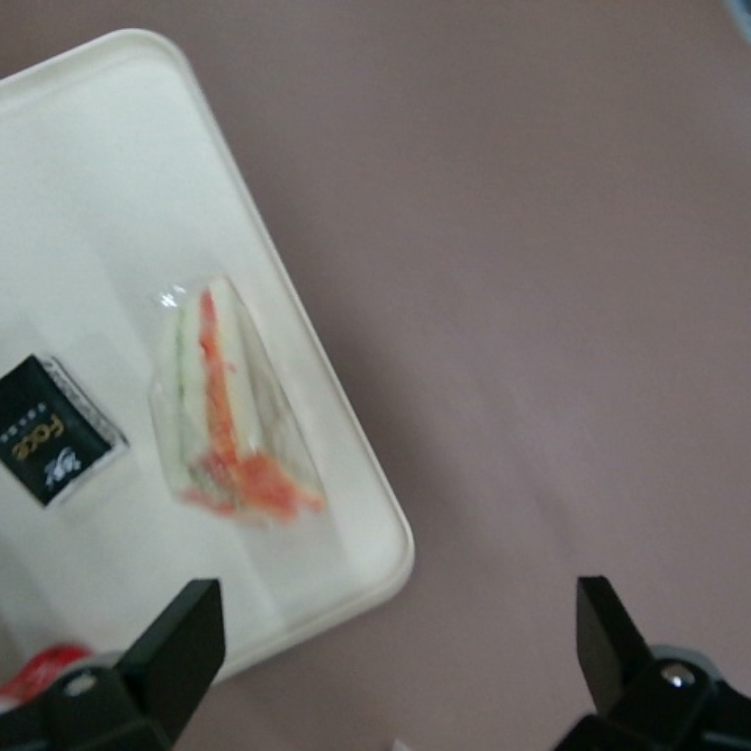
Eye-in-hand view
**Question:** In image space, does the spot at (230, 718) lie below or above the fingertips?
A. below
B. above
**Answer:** A.

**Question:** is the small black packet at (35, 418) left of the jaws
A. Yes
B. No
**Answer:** A.

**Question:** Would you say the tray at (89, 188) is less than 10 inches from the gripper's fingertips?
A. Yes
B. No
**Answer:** B.

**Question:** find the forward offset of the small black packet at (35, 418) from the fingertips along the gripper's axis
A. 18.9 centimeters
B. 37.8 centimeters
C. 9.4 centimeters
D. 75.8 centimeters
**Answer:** A.

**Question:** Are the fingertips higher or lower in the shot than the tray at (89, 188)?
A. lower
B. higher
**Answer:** A.

